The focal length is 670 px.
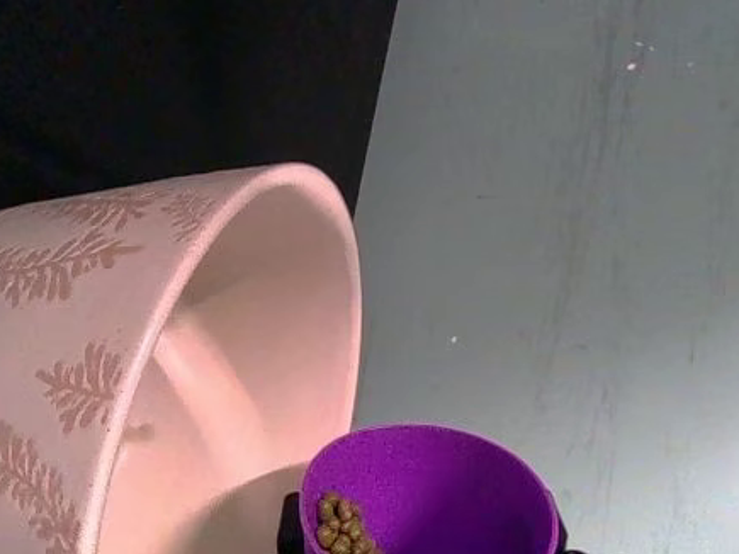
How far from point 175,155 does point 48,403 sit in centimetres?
15.1

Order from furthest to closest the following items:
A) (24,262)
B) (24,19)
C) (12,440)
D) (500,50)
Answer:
1. (500,50)
2. (24,19)
3. (24,262)
4. (12,440)

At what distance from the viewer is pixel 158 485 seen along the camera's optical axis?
0.207 metres

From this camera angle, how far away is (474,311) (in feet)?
2.352

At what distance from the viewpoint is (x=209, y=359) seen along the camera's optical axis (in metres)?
0.216

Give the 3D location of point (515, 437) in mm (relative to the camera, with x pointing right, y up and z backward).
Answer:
(150, -164, -686)

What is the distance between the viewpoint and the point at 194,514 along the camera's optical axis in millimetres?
204

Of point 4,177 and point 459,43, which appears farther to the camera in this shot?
point 459,43

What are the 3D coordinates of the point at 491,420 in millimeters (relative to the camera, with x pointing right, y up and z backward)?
(127, -149, -695)

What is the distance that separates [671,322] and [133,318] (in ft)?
2.172

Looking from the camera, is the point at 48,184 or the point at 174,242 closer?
the point at 174,242

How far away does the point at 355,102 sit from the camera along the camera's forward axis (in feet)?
1.334

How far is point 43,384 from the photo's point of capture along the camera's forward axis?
0.104 meters

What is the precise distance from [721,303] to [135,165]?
2.032 ft

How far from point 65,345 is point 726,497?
26.93 inches

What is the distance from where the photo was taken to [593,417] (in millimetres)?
672

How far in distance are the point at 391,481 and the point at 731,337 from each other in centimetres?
60.5

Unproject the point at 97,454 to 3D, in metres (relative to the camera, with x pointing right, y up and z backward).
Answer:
(-0.039, -0.025, -0.095)

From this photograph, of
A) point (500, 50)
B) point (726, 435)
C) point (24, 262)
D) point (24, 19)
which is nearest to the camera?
point (24, 262)

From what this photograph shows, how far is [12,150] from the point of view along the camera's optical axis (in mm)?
168

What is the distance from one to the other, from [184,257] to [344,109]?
0.975 feet

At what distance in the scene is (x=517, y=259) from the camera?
71.5 centimetres

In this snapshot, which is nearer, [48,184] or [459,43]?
[48,184]
